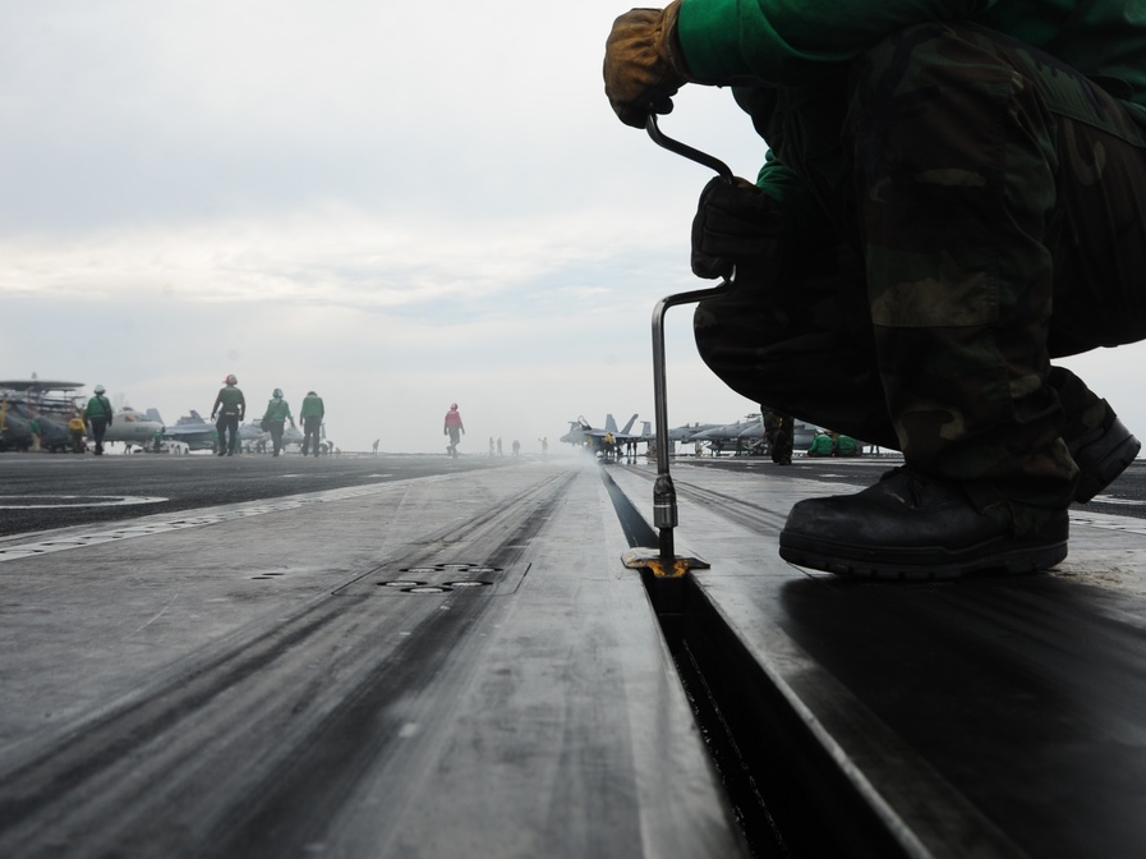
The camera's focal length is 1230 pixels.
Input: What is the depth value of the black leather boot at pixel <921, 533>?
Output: 1.112 meters
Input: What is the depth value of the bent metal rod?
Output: 1.300 meters
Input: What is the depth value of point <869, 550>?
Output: 1.115 meters
